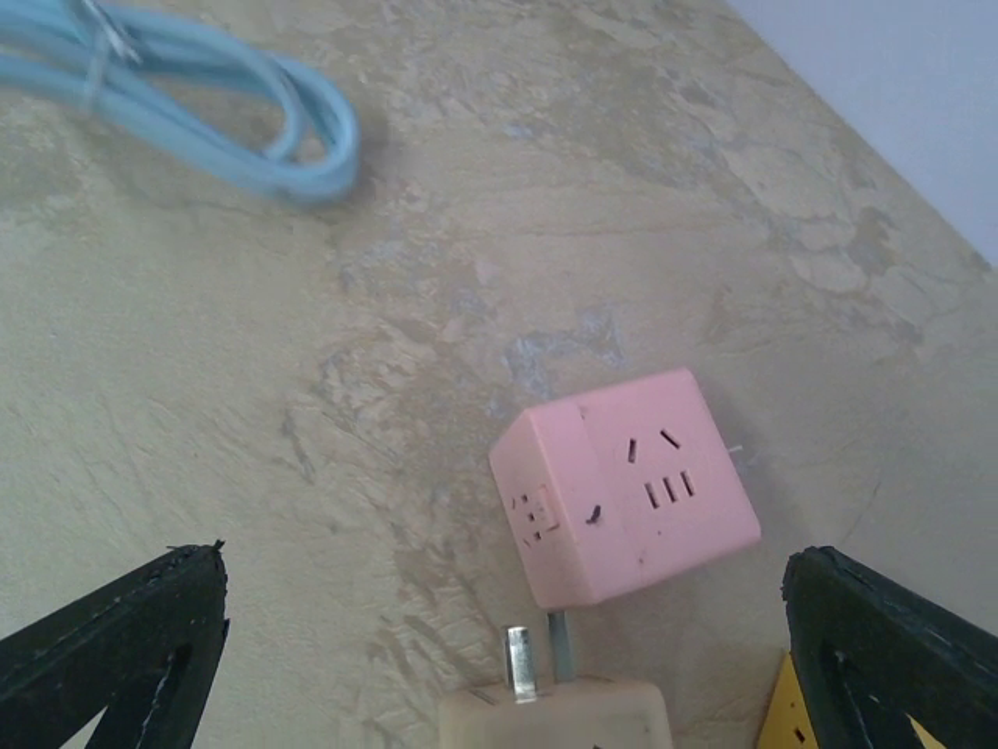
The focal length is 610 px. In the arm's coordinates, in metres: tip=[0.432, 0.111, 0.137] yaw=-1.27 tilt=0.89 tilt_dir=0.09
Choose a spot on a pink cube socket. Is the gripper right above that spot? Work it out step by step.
Pink cube socket: pixel (618, 482)
Spot straight below the gripper: (411, 609)
Offset right in the picture ≈ 0.051 m
Offset up in the picture ≈ 0.033 m
Picture right, in the arm's axes = (cos(yaw), sin(yaw)) = (cos(-1.27), sin(-1.27)) = (0.296, -0.955)
Picture up, in the arm's axes = (-sin(yaw), cos(yaw)) = (0.955, 0.296)
Move = offset right × picture right + offset up × picture up = 0.051 × (0.296, -0.955) + 0.033 × (0.955, 0.296) = (0.047, -0.039) m
New position = tip + move = (0.432, 0.111) + (0.047, -0.039) = (0.479, 0.072) m
Distance to move = √(0.047² + (-0.039)²) = 0.061 m
Lined up (within 0.02 m)? 0.061 ≥ 0.02, so no
